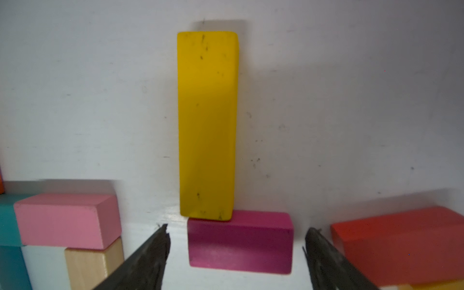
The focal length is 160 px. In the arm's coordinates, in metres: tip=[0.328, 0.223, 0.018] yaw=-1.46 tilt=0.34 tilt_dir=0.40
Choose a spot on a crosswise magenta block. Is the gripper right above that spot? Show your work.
Crosswise magenta block: pixel (240, 250)
Going straight down, the gripper lands at: (240, 238)
Error right in the picture ≈ -0.001 m
Error up in the picture ≈ -0.007 m
Picture right, in the arm's axes = (cos(yaw), sin(yaw)) = (cos(-1.46), sin(-1.46)) = (0.111, -0.994)
Picture up, in the arm's axes = (-sin(yaw), cos(yaw)) = (0.994, 0.111)
Move = error right × picture right + error up × picture up = -0.001 × (0.111, -0.994) + (-0.007) × (0.994, 0.111) = (-0.007, 0.000) m
Goal = tip + move = (0.328, 0.223) + (-0.007, 0.000) = (0.321, 0.223) m
Distance to move = √((-0.007)² + 0.000²) = 0.007 m
Lined up (within 0.02 m)? 0.007 < 0.02, so yes
